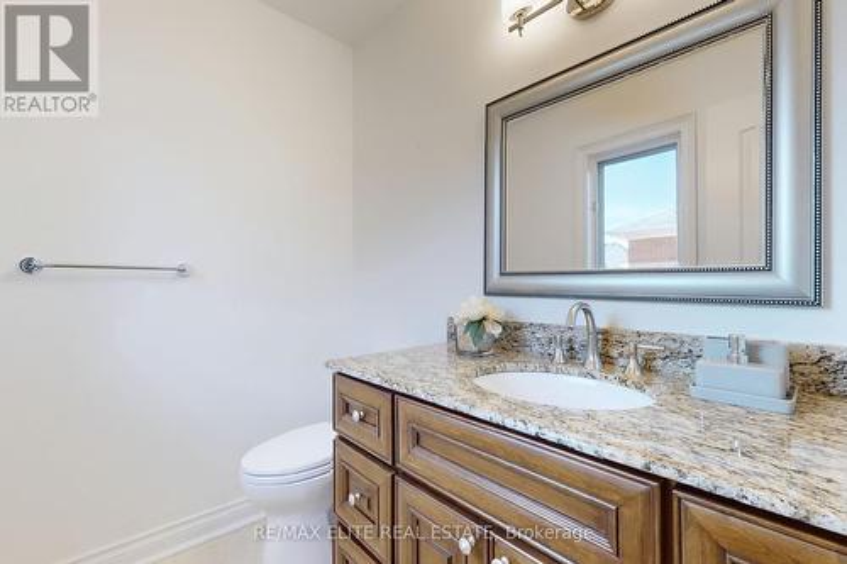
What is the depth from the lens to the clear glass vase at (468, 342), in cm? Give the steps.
Opposite edges: (455, 339), (495, 348)
Actual span across the line of sight ≈ 13.2 cm
Apparent span = √((495 - 455)² + (348 - 339)²) = 41 px
Focal length ≈ 400 px
Depth = focal length · actual span / apparent span = 400 · 13.2 / 41 = 128.8 cm
